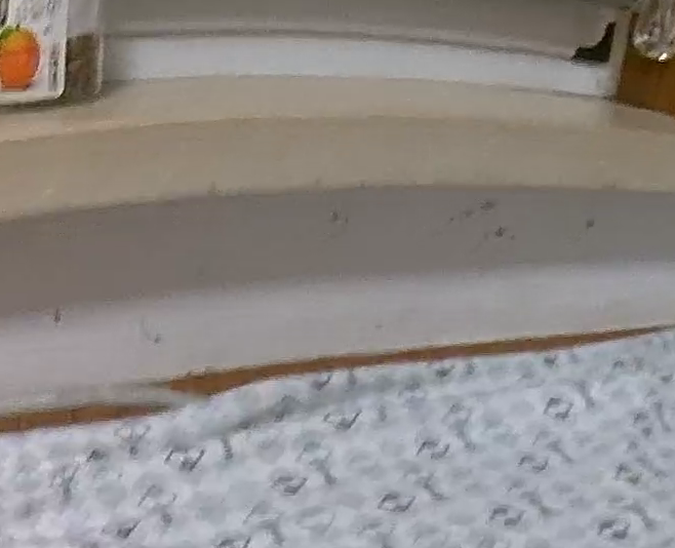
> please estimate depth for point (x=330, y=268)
Depth: 32.9 cm.
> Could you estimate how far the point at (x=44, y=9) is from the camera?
Roughly 26.5 cm from the viewpoint.
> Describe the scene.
A pale, patterned cloth or sheet covers the bottom of the view, with a thin strip of brown along its edge. Behind it is a smooth beige and grey surface with some small dark marks. Part of a package with a picture of a fruit is at the upper left, and something clear and shiny is at the upper right.
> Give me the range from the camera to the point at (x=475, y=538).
Around 20.9 cm.
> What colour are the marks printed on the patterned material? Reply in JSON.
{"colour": "grey"}
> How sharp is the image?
The image is soft and somewhat blurry, with little fine detail.
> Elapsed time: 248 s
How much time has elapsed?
The elapsed time is 248 seconds.
